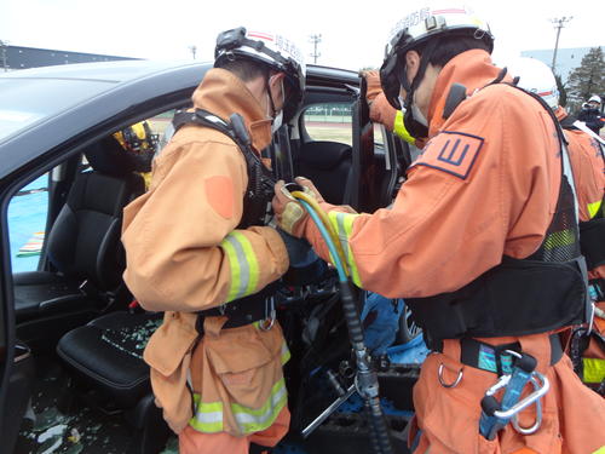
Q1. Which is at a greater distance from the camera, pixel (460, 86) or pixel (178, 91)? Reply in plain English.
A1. Of pixel (460, 86) and pixel (178, 91), the camera is farther from pixel (178, 91).

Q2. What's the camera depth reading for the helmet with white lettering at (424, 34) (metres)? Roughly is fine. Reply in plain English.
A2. The helmet with white lettering at (424, 34) is at a depth of 1.4 m.

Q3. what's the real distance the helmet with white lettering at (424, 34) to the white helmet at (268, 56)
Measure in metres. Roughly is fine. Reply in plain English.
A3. The distance of the helmet with white lettering at (424, 34) from the white helmet at (268, 56) is about 0.4 m.

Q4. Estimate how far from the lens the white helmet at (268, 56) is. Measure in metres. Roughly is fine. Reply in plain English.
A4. The camera is separated from the white helmet at (268, 56) by 1.5 m.

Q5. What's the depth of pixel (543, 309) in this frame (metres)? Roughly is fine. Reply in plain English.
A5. Looking through the camera, pixel (543, 309) is about 1.3 m away.

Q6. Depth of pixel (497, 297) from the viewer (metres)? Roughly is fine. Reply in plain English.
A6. The scene depth at pixel (497, 297) is 1.4 m.

